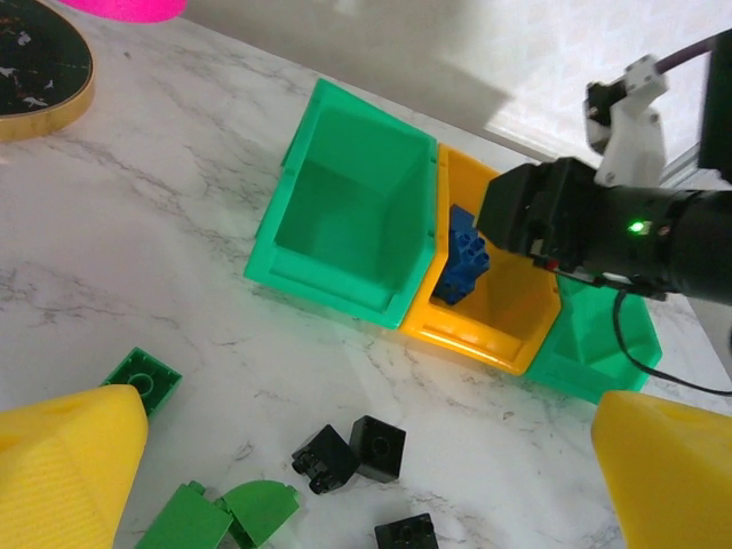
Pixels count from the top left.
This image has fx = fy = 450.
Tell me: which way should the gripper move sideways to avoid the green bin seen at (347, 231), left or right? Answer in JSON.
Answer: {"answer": "right"}
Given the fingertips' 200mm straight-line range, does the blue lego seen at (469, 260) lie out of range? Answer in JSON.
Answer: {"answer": true}
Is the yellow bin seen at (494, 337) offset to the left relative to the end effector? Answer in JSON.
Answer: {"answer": false}
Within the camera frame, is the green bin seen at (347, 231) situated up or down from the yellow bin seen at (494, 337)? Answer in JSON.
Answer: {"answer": "up"}
